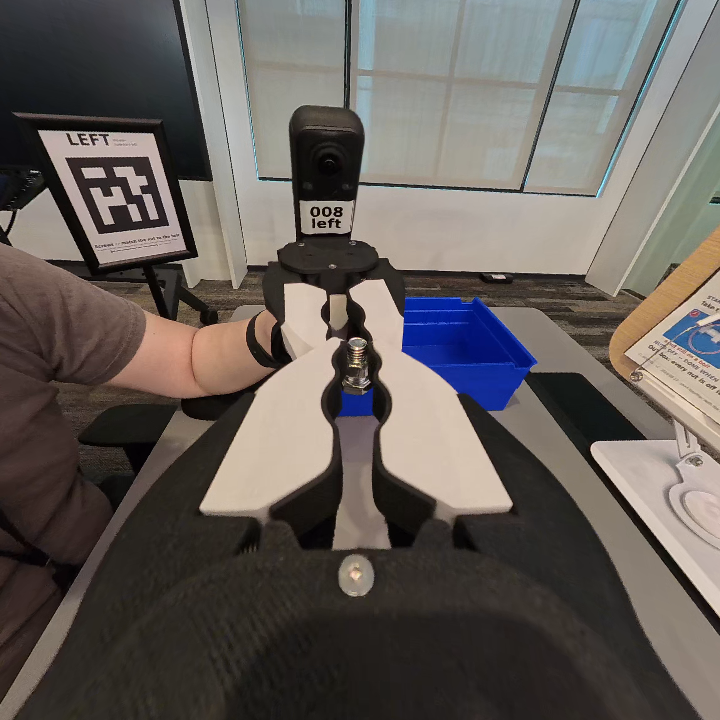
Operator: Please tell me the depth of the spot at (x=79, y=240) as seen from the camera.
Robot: 70.5 cm
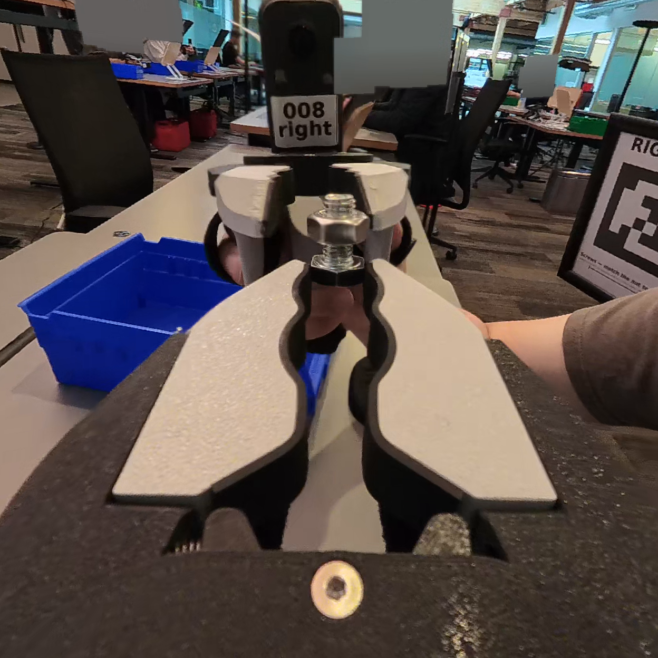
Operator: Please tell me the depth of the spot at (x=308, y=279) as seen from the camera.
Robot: 11.9 cm
